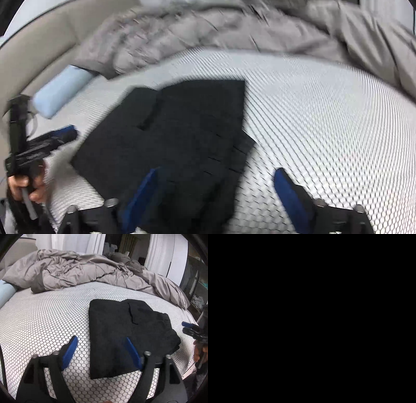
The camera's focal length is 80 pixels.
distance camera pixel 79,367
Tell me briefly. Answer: Close to 0.156 metres.
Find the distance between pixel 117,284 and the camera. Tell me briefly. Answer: It's about 0.636 metres away.
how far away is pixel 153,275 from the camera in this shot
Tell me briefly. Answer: Pixel 153,275 sits about 0.616 metres away.
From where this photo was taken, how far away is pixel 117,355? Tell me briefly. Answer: The camera is 0.175 metres from pixel 117,355.
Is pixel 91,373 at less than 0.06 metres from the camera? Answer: nope
